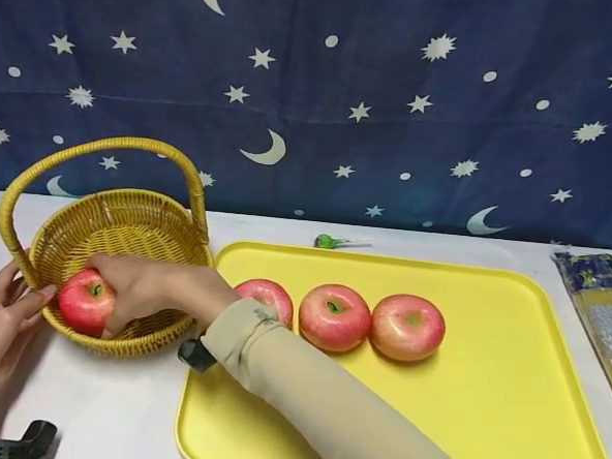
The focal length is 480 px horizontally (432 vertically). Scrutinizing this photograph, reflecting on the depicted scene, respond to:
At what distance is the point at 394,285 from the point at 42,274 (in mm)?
430

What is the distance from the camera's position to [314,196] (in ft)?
2.315

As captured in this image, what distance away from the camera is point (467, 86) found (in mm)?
576

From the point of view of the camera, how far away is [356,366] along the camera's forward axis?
1.882ft

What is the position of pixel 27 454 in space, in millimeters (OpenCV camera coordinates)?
(-256, 230, 430)

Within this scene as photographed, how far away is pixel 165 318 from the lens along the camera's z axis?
0.581 m

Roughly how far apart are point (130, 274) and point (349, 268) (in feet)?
0.957

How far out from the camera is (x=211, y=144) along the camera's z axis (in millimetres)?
631

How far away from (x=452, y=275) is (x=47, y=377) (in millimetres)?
513

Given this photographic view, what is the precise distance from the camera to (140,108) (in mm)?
583

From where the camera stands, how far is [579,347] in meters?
0.626

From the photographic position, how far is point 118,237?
2.126 ft

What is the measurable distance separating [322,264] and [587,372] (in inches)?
12.77

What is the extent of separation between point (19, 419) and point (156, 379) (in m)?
0.144

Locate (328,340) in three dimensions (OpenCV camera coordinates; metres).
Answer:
(0.022, 0.132, 0.535)

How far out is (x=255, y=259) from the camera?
2.013 feet

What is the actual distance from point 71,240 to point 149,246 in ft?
0.337

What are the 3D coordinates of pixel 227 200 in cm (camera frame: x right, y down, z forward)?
(-11.7, -4.7, 70.5)
